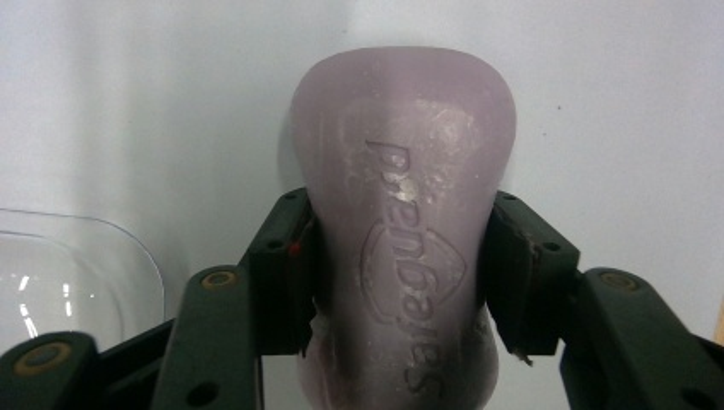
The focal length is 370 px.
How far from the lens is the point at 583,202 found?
11.1 centimetres

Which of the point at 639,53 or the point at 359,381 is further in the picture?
the point at 639,53

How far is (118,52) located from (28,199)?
0.052m

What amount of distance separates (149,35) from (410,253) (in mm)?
93

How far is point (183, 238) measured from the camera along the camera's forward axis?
11.2cm

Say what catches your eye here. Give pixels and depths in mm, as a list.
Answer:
- soap [403, 171]: 74 mm

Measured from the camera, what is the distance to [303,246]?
0.078 meters

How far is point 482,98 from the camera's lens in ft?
0.255

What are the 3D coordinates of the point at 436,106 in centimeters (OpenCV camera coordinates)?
(1.5, -2.0, 7.4)

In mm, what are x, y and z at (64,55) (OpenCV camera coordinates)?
(-83, -42, 102)

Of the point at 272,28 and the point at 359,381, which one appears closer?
the point at 359,381

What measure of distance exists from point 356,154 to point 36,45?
99 millimetres

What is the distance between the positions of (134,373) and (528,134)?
0.110 metres

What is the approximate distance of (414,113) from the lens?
0.242 feet

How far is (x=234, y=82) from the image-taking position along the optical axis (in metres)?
0.104

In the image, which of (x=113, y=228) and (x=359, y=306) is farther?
(x=113, y=228)

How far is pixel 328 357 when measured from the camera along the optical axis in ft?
0.269

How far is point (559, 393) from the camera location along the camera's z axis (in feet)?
0.400
